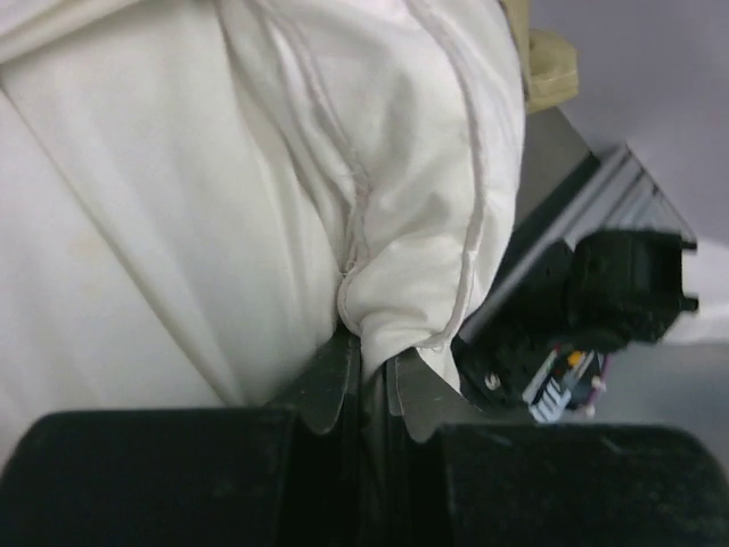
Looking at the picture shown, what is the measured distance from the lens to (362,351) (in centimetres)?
11.2

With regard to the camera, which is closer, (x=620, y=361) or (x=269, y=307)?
(x=269, y=307)

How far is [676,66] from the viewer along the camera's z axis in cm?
50.2

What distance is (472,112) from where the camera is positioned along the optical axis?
125 millimetres

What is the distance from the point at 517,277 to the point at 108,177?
39.2cm

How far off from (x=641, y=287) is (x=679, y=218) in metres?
0.385

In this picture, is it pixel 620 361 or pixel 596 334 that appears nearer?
pixel 596 334

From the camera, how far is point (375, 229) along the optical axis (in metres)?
0.126

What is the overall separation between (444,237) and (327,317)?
0.132 ft

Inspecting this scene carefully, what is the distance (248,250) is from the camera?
0.135 m

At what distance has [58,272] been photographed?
122 mm

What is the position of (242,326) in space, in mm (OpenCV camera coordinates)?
(-38, 15, 131)

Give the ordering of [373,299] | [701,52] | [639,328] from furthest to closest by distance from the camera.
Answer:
[701,52] > [639,328] > [373,299]

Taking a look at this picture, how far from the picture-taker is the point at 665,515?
29 millimetres

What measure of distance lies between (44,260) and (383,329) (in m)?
0.095

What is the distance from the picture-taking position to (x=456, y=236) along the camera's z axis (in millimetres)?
122

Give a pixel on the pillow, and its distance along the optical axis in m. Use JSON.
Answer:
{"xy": [170, 228], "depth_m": 0.134}

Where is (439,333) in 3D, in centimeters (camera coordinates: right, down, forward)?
(1.8, 1.5, 11.5)
